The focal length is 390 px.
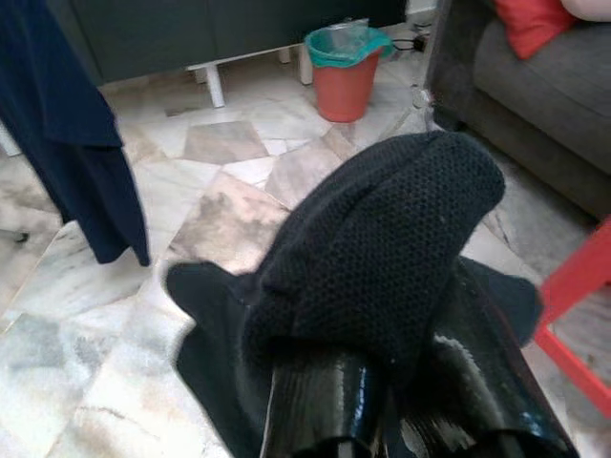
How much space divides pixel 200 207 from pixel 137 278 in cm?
26.5

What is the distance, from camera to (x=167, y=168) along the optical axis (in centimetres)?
122.9

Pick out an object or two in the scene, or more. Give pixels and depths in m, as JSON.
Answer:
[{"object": "black cloth", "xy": [381, 239], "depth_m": 0.059}]

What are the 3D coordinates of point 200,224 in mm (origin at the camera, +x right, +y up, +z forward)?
(-297, -1, 1060)

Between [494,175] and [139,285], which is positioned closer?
[494,175]

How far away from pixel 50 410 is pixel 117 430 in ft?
0.49

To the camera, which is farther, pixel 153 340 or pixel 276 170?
pixel 276 170

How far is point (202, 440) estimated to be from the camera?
2.306ft

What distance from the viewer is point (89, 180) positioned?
26.56 inches

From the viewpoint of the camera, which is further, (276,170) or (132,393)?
(276,170)

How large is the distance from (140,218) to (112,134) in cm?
24.5

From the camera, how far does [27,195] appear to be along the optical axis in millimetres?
1163

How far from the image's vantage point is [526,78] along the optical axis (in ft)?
3.00

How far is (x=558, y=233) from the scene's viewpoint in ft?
3.30

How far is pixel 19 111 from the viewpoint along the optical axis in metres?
0.54

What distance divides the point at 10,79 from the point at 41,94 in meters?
0.07

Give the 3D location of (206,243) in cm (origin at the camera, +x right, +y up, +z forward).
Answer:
(-26.7, -5.2, 101.5)

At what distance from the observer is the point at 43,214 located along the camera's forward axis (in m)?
1.10
